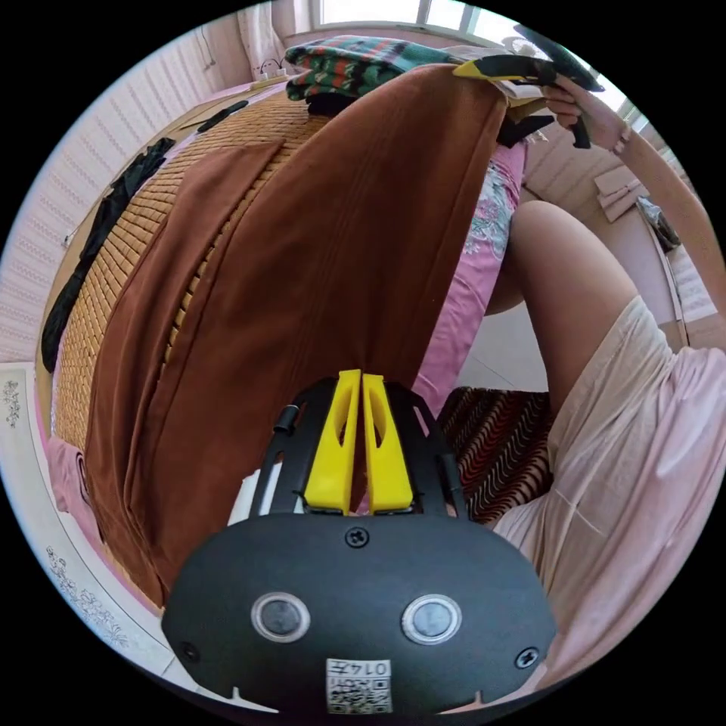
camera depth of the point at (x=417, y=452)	3 in
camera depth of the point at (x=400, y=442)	3 in
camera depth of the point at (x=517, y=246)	10 in
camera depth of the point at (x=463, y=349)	10 in
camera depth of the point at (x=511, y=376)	30 in
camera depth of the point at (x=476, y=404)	19 in
